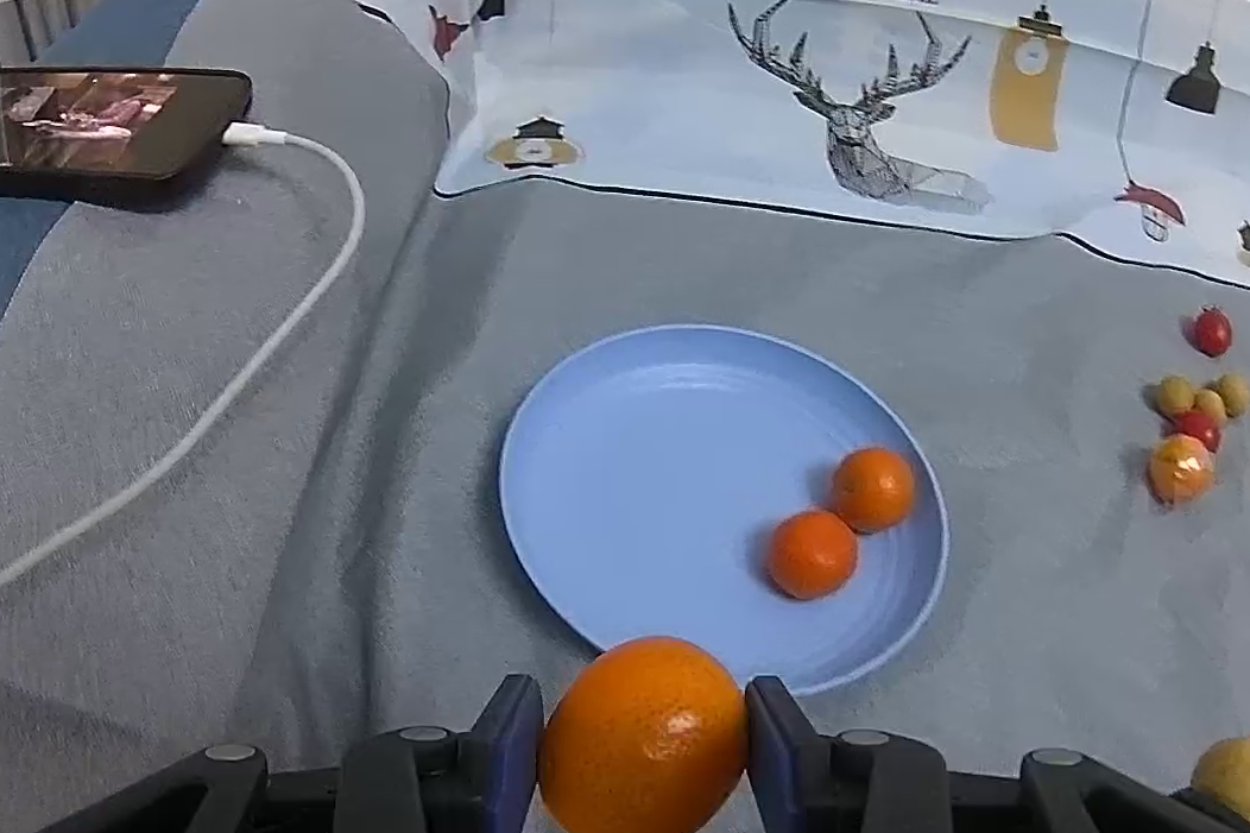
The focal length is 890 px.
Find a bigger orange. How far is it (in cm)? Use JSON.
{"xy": [648, 739], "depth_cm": 12.9}
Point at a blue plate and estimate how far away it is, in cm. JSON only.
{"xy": [655, 460], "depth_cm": 40.1}
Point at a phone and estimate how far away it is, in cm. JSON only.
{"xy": [67, 133], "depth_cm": 24.6}
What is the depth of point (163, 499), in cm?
21.3
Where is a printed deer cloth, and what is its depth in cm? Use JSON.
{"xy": [833, 48], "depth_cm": 60.9}
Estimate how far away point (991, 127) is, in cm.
63.1
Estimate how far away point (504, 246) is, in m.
0.480
